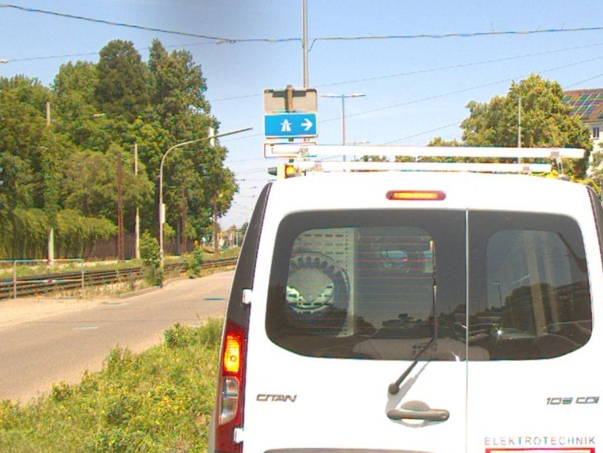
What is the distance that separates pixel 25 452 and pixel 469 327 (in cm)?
409

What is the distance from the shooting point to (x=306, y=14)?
28.8 m

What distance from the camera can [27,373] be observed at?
14.3m

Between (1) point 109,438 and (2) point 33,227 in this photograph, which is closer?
(1) point 109,438

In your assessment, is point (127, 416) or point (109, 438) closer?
point (109, 438)

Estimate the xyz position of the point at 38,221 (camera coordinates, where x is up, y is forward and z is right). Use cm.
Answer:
(26, 7789, -1689)

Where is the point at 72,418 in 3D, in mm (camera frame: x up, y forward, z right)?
(-1389, 9097, -1727)

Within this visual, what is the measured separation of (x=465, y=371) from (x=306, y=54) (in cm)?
2476

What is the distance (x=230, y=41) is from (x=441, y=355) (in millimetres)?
25584

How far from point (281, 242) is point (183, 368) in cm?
682

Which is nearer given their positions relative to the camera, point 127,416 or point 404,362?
point 404,362

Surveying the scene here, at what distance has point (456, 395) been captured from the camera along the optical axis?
14.3 feet

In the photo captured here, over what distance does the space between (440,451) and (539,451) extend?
0.37m

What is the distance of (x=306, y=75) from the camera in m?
28.7

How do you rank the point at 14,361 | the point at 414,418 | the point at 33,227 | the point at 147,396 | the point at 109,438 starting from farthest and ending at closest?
the point at 33,227
the point at 14,361
the point at 147,396
the point at 109,438
the point at 414,418

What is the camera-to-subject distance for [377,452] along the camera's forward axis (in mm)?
4369

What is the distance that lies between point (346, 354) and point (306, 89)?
80.4 feet

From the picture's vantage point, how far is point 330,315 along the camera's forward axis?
478 centimetres

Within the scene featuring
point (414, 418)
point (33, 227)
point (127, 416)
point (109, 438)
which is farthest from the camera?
point (33, 227)

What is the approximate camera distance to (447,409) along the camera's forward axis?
4356 millimetres

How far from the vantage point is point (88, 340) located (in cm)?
1929

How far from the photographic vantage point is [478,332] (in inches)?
169

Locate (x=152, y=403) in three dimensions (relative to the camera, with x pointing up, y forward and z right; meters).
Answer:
(-1.27, 8.97, -1.12)
